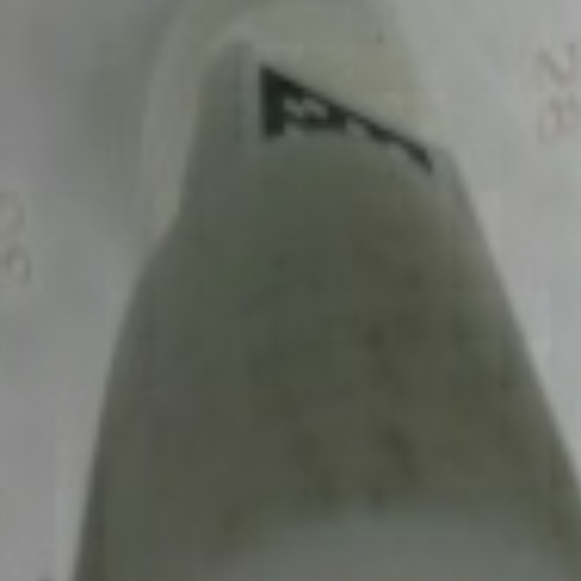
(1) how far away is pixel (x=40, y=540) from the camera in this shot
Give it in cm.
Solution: around 16.1 centimeters
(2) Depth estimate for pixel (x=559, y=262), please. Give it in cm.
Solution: around 15.9 centimeters
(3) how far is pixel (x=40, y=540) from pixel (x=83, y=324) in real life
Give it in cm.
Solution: around 2.3 centimeters
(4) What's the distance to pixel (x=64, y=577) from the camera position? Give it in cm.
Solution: around 16.2 centimeters
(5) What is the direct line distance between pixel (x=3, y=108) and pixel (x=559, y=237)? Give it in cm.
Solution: around 8.8 centimeters
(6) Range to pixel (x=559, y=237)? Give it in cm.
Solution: around 15.8 centimeters
